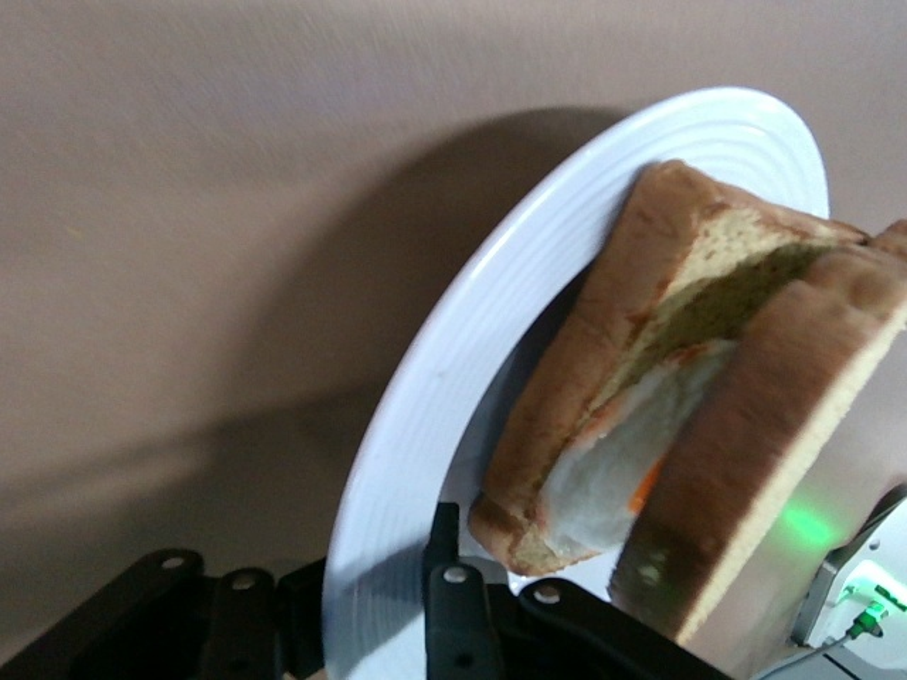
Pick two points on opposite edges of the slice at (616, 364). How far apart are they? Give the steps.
Real size ≈ 12.8 cm
Endpoints: (472, 532), (759, 199)
Size in the image = √((759 - 472)² + (532 - 199)²) = 440 px
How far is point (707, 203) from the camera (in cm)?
12.0
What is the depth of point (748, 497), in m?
0.13
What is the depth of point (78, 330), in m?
0.11
